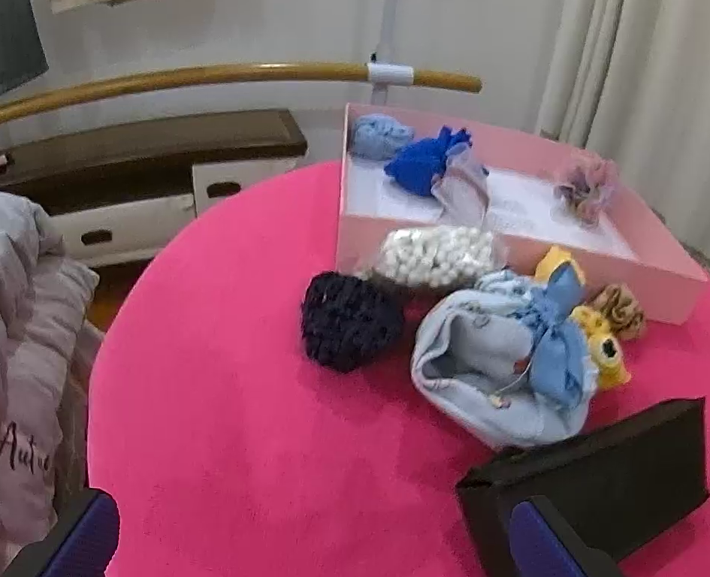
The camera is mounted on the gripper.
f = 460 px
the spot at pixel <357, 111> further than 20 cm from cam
yes

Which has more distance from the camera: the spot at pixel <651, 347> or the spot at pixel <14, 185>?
the spot at pixel <14, 185>

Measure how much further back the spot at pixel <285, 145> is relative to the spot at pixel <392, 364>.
108.1 cm

